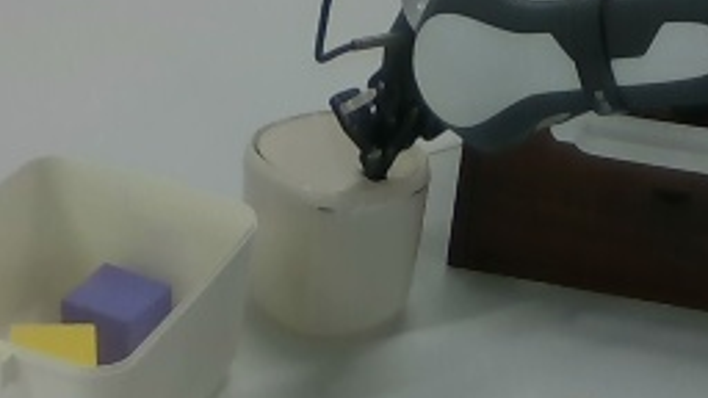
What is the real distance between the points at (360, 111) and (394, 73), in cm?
4.5
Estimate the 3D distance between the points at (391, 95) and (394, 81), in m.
0.014
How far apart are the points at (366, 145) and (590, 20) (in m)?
0.355
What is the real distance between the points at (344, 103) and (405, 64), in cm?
6.1
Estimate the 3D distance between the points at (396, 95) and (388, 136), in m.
0.055
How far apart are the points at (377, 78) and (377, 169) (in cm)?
10.7
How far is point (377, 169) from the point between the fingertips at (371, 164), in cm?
1.8
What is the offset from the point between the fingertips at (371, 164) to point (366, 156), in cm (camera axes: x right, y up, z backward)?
-0.4, 0.4, 2.3
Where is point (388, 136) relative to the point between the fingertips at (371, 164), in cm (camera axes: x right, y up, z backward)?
1.2, 1.4, 6.1
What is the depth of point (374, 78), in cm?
116.0
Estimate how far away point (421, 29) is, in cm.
95.3
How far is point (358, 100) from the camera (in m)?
1.165
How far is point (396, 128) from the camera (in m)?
1.192
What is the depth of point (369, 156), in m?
1.241
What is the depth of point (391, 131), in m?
1.201
